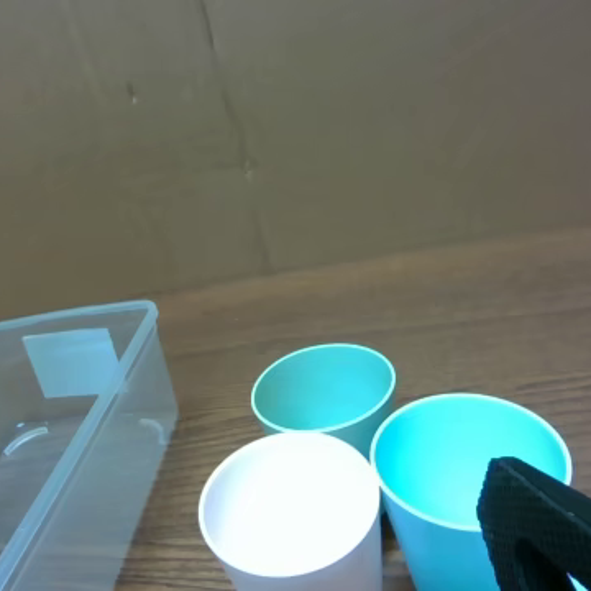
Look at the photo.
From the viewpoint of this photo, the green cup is 326 mm away.
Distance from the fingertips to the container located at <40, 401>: 411 mm.
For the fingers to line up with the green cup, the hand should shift 63 mm right.
